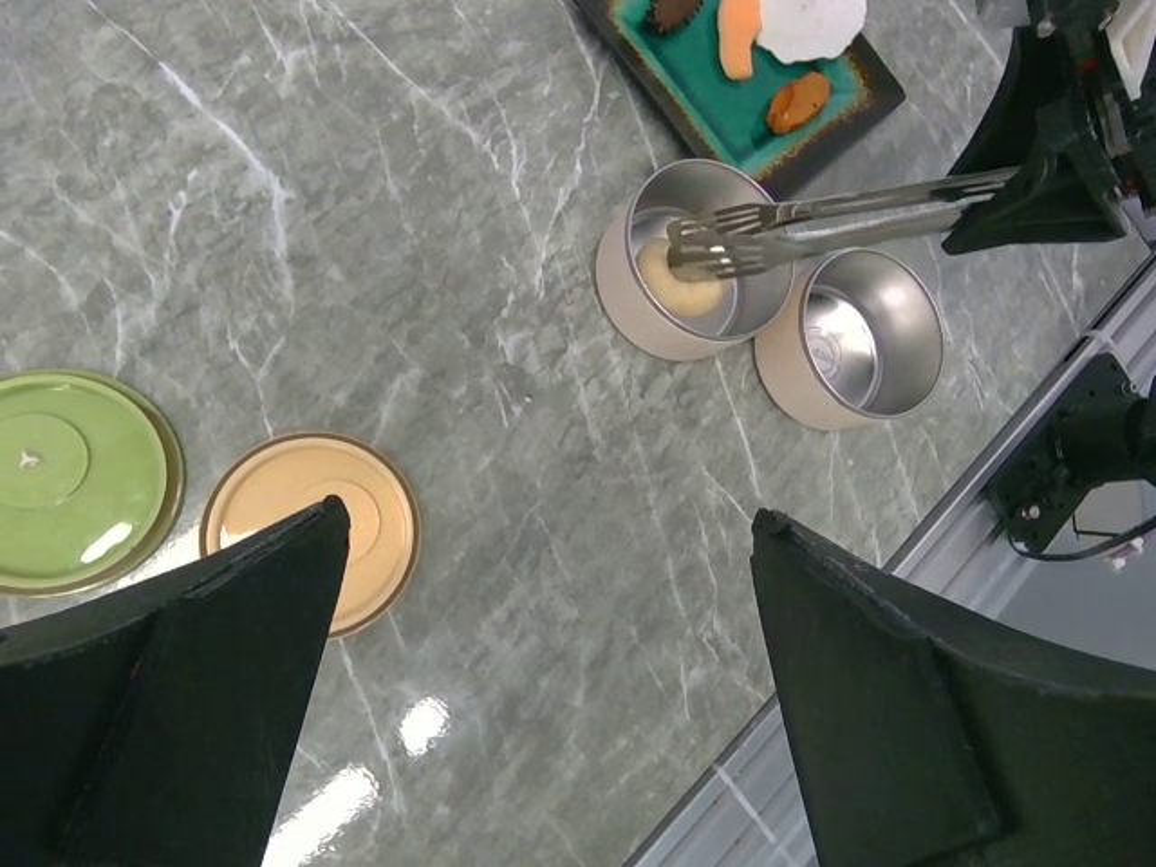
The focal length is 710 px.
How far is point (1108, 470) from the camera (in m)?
0.537
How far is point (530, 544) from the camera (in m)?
0.431
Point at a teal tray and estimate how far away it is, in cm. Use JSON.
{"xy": [716, 112], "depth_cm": 51.0}
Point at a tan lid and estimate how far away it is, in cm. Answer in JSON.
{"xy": [295, 470], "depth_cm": 38.4}
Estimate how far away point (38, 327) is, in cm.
36.3
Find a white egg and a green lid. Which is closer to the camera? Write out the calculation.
White egg: pixel (804, 31), depth ≈ 52.9 cm
Green lid: pixel (82, 452), depth ≈ 35.0 cm
Depths: 35.0 < 52.9
Closer: green lid
